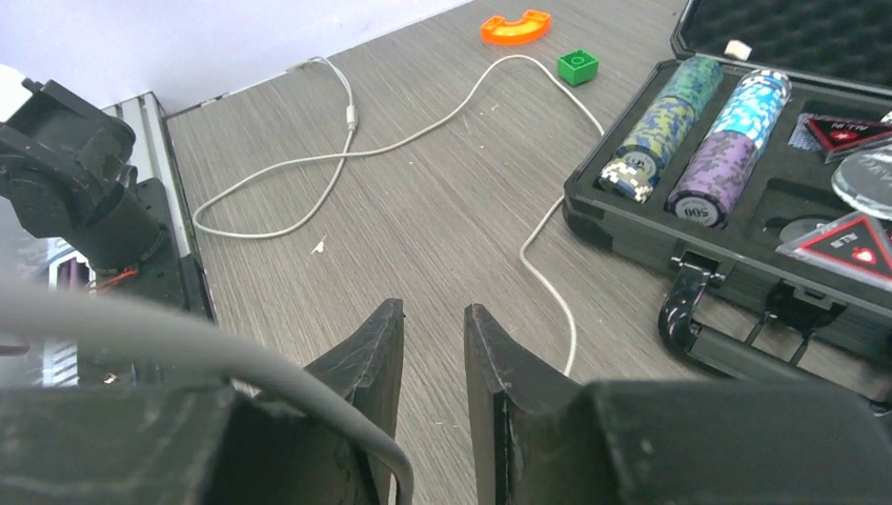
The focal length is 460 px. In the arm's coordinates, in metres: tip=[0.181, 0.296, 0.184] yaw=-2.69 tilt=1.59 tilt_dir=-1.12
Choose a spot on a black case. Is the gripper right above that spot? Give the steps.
Black case: at (818, 39)
Where the gripper would land: (467, 469)
Error right in the picture ≈ 0.318 m
Error up in the picture ≈ 0.308 m
Picture right, in the arm's axes = (cos(yaw), sin(yaw)) = (cos(-2.69), sin(-2.69)) = (-0.900, -0.436)
Picture up, in the arm's axes = (-sin(yaw), cos(yaw)) = (0.436, -0.900)
Move = error right × picture right + error up × picture up = 0.318 × (-0.900, -0.436) + 0.308 × (0.436, -0.900) = (-0.152, -0.416) m
Target = tip + move = (0.181, 0.296) + (-0.152, -0.416) = (0.029, -0.120) m
Distance to move = √((-0.152)² + (-0.416)²) = 0.443 m
Lined up (within 0.02 m)? 0.443 ≥ 0.02, so no
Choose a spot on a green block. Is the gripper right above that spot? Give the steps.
Green block: at (578, 63)
Where the gripper would land: (467, 469)
Error right in the picture ≈ 0.140 m
Error up in the picture ≈ 0.398 m
Picture right, in the arm's axes = (cos(yaw), sin(yaw)) = (cos(-2.69), sin(-2.69)) = (-0.900, -0.436)
Picture up, in the arm's axes = (-sin(yaw), cos(yaw)) = (0.436, -0.900)
Move = error right × picture right + error up × picture up = 0.140 × (-0.900, -0.436) + 0.398 × (0.436, -0.900) = (0.048, -0.419) m
Target = tip + move = (0.181, 0.296) + (0.048, -0.419) = (0.229, -0.123) m
Distance to move = √(0.048² + (-0.419)²) = 0.422 m
Lined up (within 0.02 m)? 0.422 ≥ 0.02, so no
